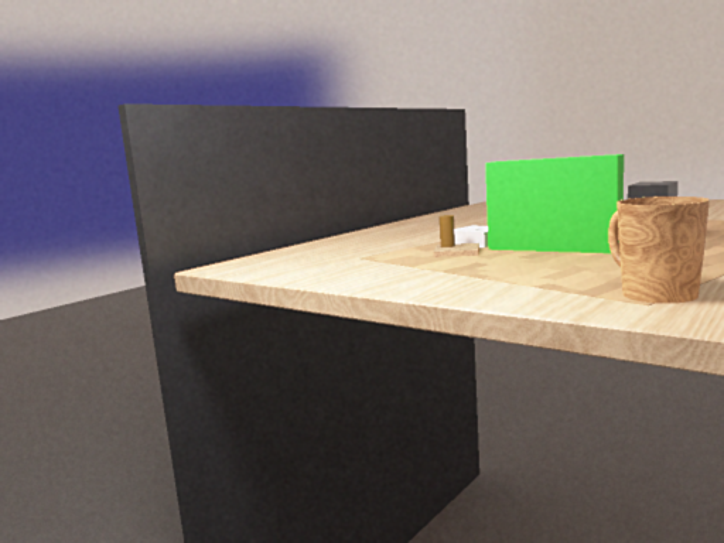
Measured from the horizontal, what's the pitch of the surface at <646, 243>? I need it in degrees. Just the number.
86
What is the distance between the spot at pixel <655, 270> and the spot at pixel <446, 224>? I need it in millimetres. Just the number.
371
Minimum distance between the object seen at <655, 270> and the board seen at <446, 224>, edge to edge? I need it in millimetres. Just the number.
234
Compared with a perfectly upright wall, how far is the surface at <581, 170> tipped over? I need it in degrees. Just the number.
0
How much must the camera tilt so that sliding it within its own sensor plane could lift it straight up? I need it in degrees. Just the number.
11
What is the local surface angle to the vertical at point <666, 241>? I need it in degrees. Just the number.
3
